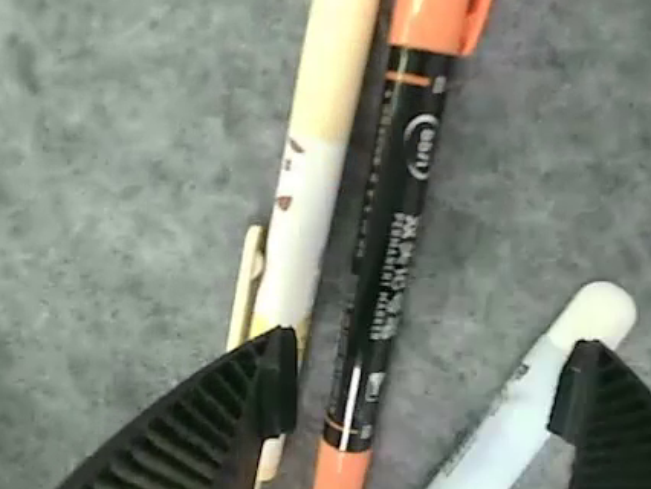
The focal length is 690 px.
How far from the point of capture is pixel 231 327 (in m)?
0.139

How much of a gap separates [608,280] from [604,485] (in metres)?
0.049

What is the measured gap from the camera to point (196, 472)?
9.3cm

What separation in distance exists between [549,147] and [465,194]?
17 mm

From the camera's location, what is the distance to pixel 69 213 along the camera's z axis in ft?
0.455

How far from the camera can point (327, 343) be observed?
0.137 m

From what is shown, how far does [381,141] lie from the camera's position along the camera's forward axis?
120mm

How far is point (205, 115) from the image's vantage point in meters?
0.131

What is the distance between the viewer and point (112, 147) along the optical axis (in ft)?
0.443

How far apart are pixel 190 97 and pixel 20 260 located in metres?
0.048

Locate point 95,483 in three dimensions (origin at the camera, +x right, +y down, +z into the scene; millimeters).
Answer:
(-29, 30, 88)

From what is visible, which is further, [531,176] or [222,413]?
[531,176]

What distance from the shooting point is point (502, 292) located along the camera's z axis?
13.1cm

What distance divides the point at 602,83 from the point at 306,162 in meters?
0.055

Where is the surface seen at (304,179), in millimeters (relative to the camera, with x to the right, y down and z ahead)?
(-4, -12, 124)

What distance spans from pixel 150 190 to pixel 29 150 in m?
0.025

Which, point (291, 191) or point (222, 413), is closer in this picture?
point (222, 413)

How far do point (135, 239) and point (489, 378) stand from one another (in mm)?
75

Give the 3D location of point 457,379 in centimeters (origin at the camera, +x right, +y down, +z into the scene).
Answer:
(2.6, 2.7, 13.5)

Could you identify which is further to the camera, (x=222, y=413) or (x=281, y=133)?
(x=281, y=133)

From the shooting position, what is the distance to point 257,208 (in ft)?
0.439
